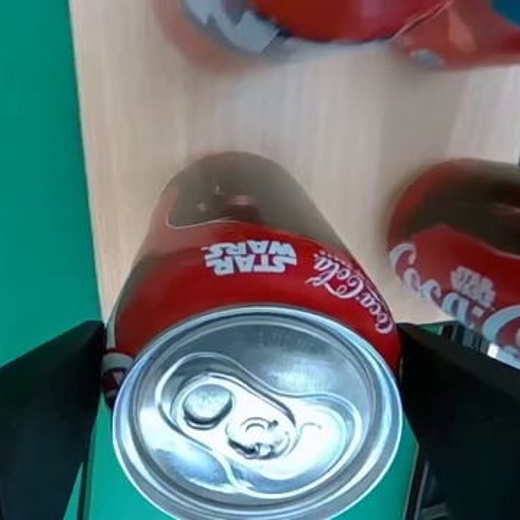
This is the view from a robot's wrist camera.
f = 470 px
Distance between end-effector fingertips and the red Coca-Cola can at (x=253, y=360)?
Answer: 1.8 cm
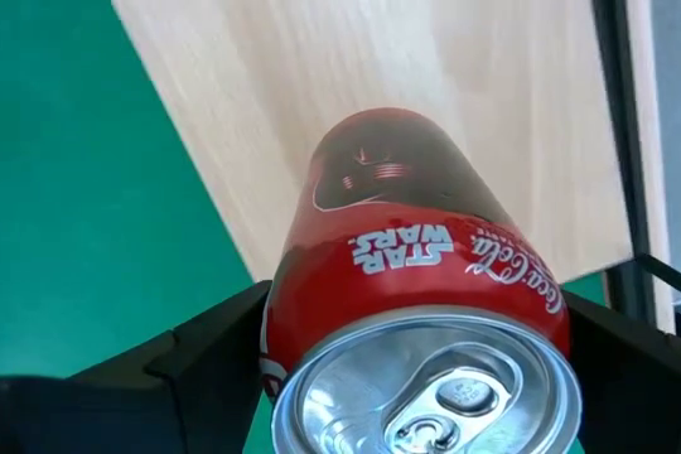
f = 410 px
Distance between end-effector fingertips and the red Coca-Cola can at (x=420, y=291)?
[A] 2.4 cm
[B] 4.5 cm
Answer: B
